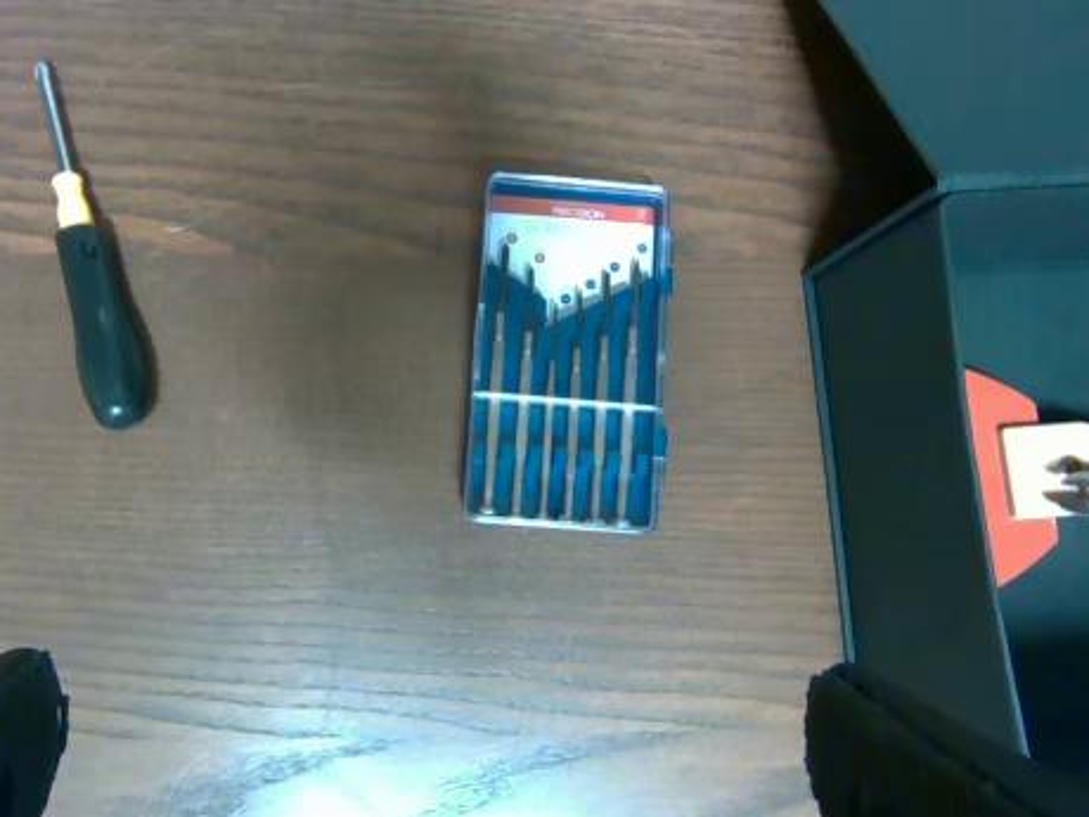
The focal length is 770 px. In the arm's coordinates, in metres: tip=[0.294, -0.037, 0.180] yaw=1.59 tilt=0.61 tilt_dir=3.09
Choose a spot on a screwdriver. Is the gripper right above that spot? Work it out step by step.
Screwdriver: pixel (107, 327)
Where the gripper would land: (413, 594)
Offset right in the picture ~ -0.111 m
Offset up in the picture ~ 0.094 m
Picture right, in the arm's axes = (cos(yaw), sin(yaw)) = (cos(1.59), sin(1.59)) = (-0.019, 1.000)
Picture up, in the arm's axes = (-sin(yaw), cos(yaw)) = (-1.000, -0.019)
Move = offset right * picture right + offset up * picture up = -0.111 * (-0.019, 1.000) + 0.094 * (-1.000, -0.019) = (-0.092, -0.113) m
Goal = tip + move = (0.294, -0.037) + (-0.092, -0.113) = (0.202, -0.150) m
Length of the move = sqrt((-0.092)**2 + (-0.113)**2) = 0.146 m
Lined up (within 0.02 m)? 0.146 >= 0.02, so no
